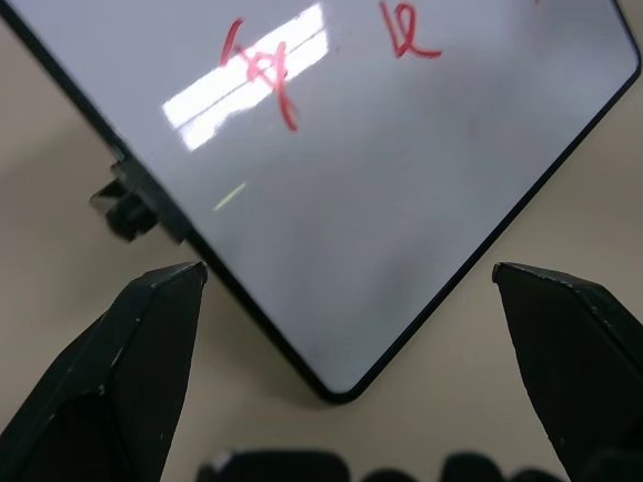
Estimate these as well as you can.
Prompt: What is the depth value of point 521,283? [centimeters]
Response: approximately 9.4 centimeters

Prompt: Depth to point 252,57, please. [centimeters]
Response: approximately 15.5 centimeters

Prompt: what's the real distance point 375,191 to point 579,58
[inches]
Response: approximately 6.0 inches

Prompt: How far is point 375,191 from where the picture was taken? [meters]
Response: approximately 0.174 meters

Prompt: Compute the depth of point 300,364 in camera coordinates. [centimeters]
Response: approximately 15.6 centimeters

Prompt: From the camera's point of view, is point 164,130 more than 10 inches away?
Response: no

